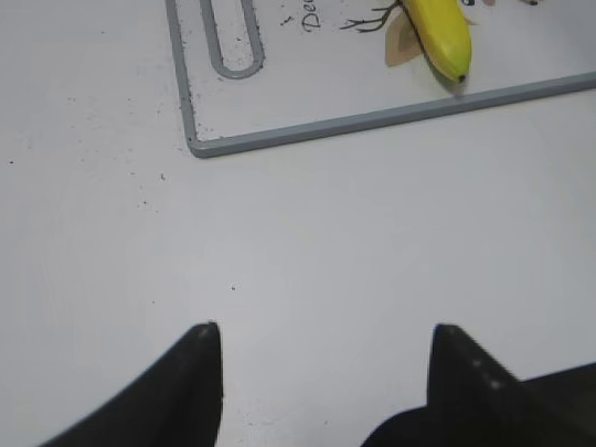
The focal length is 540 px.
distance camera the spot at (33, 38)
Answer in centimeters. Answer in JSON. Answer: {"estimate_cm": 44.0}
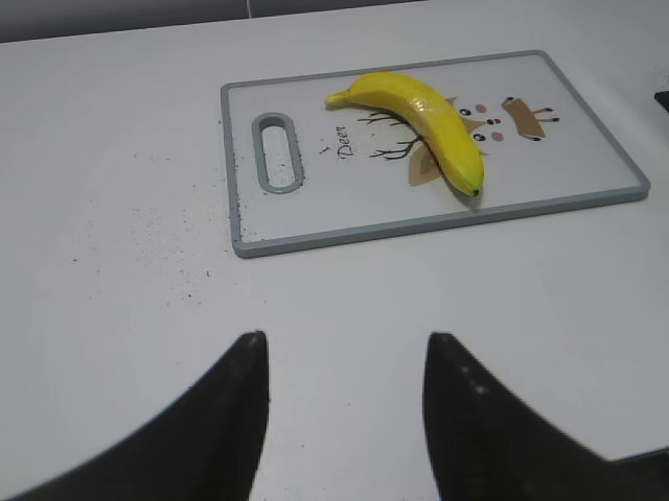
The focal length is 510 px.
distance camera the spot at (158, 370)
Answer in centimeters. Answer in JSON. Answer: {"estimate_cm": 35.2}
